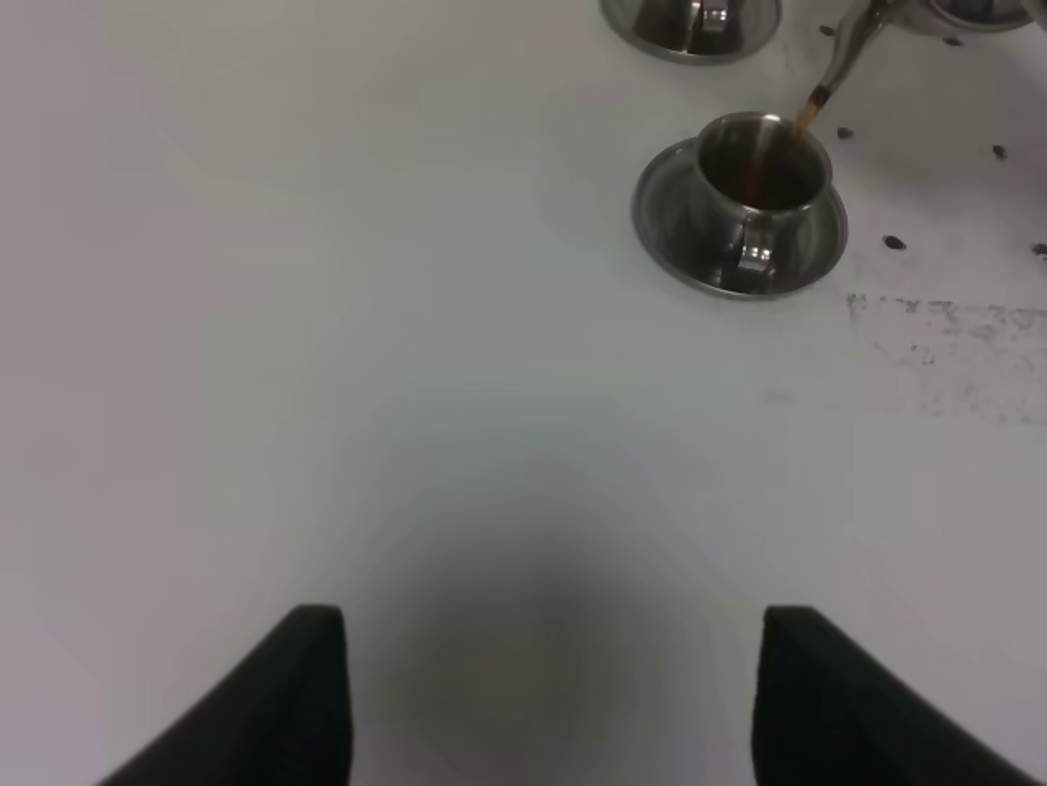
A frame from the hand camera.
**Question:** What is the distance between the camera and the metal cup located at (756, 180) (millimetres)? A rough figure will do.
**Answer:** 460 mm.

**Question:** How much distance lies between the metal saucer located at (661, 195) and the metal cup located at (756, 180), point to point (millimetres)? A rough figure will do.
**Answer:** 46 mm.

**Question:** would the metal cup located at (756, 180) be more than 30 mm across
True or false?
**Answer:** True.

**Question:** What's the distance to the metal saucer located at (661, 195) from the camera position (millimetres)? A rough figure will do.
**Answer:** 482 mm.

